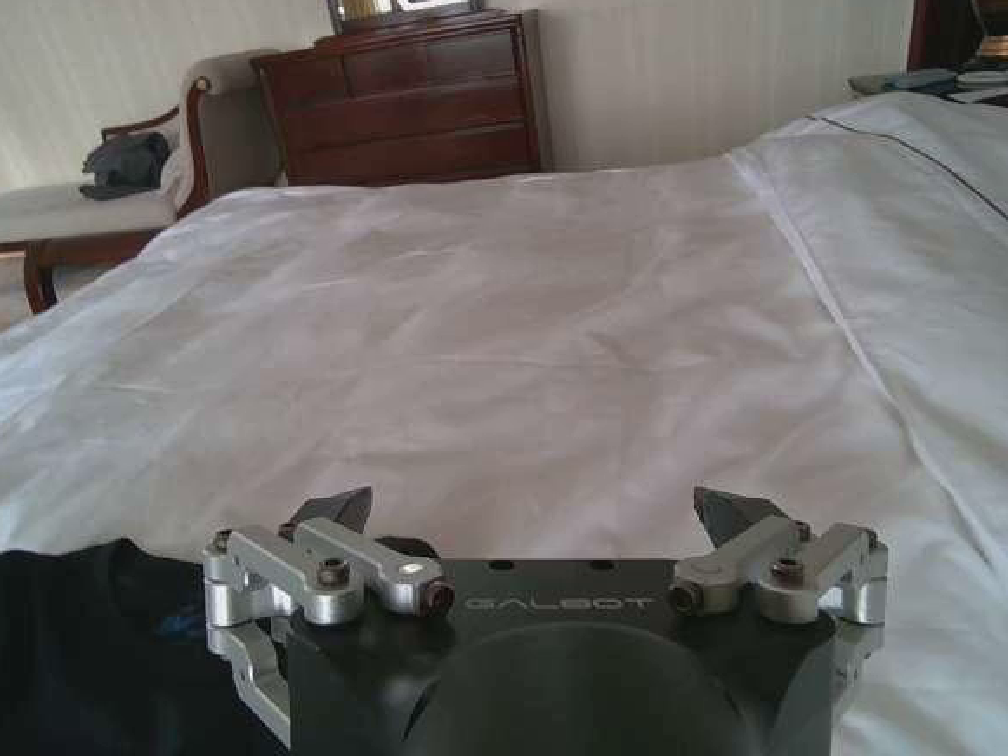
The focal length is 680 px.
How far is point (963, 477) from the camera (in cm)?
41.7
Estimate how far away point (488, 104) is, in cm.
276.4
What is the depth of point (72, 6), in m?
3.31
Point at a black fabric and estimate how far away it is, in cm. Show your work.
Location: (125, 165)
Edges: (88, 173), (169, 154)
Size in the image = √((169 − 88)² + (173 − 154)²) = 83 px
Actual size ≈ 37.0 cm
Depth = focal length × actual size ÷ size in the image = 680 × 37.0 ÷ 83 = 303.1 cm
